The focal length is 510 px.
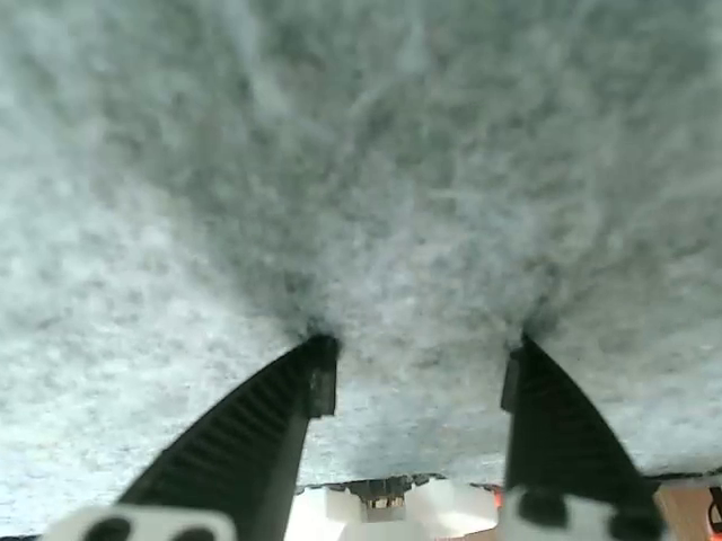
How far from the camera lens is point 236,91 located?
67 millimetres

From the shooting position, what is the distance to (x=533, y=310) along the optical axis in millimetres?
120

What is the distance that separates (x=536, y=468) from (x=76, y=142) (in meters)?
0.090

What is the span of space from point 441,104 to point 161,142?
40 mm

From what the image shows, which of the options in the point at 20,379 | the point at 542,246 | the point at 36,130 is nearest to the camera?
the point at 36,130

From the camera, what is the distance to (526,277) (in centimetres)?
10.8

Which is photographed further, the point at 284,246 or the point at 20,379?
the point at 20,379

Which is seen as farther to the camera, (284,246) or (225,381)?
(225,381)

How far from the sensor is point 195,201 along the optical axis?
8.4cm

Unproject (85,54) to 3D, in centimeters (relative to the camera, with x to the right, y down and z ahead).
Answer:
(-3.2, -2.6, 6.2)

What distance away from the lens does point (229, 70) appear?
6.5cm

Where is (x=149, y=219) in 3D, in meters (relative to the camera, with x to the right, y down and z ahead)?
(-0.034, -0.008, 0.088)

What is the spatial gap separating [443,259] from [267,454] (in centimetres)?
5.0

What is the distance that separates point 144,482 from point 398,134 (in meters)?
0.070

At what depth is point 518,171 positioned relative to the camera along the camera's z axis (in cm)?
8.1

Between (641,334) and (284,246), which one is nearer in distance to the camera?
(284,246)

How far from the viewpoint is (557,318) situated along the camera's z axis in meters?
0.124

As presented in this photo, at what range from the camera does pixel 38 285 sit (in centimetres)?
10.3

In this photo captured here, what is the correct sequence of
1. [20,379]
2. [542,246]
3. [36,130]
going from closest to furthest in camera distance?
[36,130], [542,246], [20,379]

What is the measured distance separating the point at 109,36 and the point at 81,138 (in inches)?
0.70

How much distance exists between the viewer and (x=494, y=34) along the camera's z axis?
0.205ft

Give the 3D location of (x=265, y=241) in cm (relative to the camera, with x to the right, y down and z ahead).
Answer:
(-1.6, -0.5, 9.4)

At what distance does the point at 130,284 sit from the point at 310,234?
0.132ft
